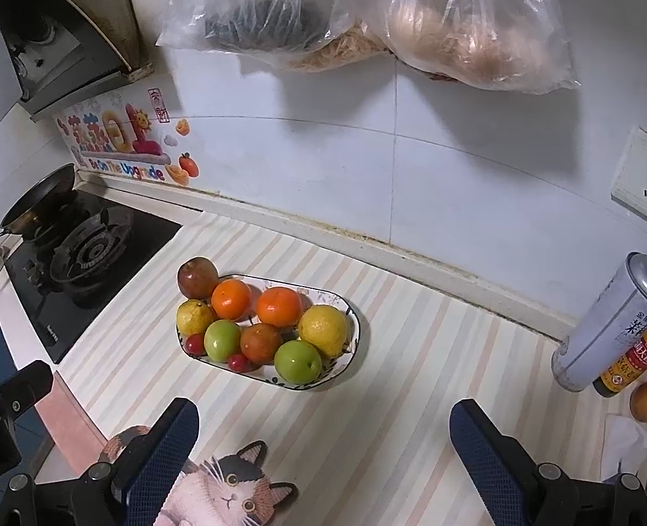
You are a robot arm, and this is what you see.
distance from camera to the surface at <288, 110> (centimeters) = 43
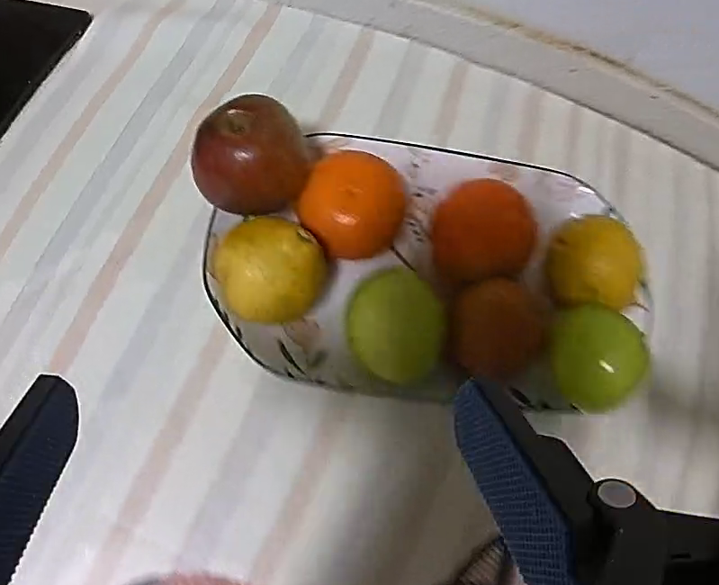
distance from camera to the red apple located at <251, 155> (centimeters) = 27
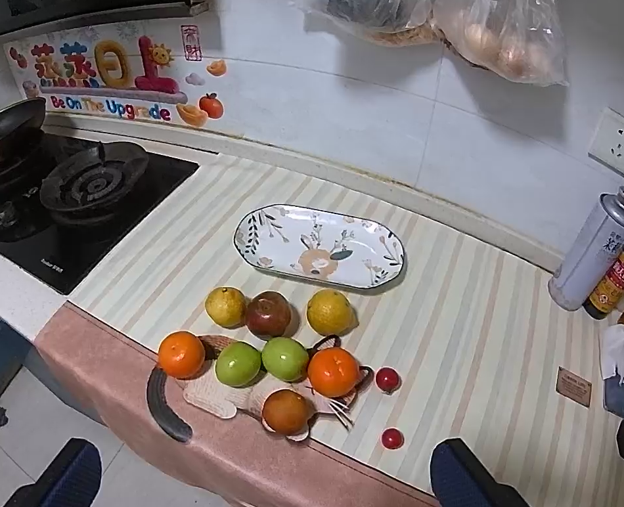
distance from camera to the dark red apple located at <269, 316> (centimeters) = 53
